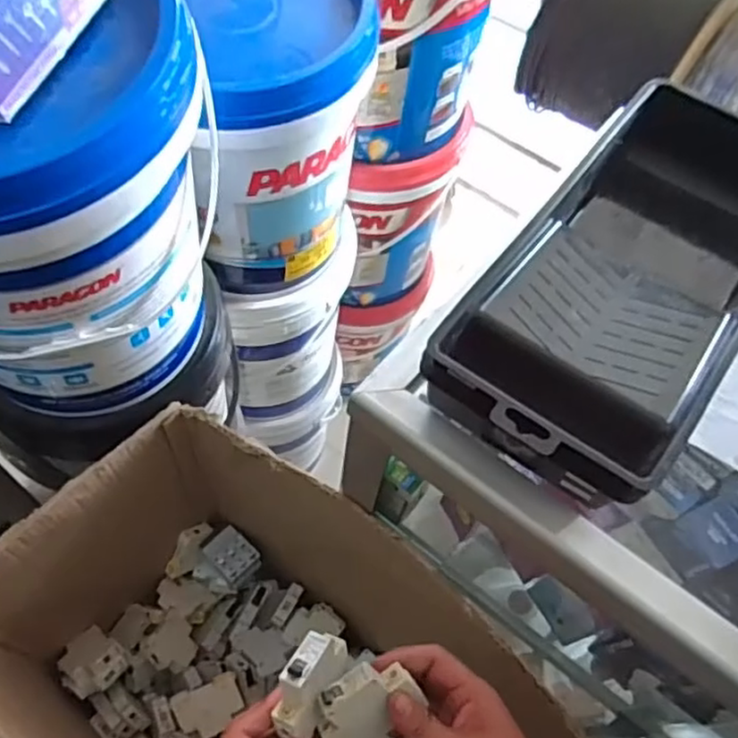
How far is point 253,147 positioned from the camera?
76.0cm

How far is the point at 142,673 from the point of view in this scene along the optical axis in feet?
2.672

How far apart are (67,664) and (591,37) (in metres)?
1.469

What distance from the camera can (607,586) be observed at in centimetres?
43.6

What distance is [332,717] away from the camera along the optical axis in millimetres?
442

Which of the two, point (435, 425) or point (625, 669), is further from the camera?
point (625, 669)

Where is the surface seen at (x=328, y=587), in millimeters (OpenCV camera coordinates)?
(-59, 311, 911)

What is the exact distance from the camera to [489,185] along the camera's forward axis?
2.165 metres

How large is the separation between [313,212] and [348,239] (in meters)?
0.173

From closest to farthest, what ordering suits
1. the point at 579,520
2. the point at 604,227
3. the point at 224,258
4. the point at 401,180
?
the point at 579,520
the point at 604,227
the point at 224,258
the point at 401,180

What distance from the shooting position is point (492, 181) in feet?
7.067

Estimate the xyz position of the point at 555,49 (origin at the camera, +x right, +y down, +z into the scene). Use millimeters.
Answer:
(367, -634, 1520)

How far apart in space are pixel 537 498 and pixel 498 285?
0.144 meters

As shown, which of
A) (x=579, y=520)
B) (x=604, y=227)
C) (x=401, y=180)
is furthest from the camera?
(x=401, y=180)

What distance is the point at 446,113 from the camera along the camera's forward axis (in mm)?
1122

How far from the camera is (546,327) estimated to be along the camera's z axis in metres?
0.454

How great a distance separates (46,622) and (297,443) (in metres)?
0.656

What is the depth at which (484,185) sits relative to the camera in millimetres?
2172

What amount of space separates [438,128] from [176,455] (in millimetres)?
713

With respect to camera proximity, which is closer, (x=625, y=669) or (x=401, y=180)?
(x=625, y=669)

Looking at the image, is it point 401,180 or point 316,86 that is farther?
point 401,180

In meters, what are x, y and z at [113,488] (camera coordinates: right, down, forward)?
(-0.266, 0.125, 0.660)

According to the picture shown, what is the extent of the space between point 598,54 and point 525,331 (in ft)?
4.031
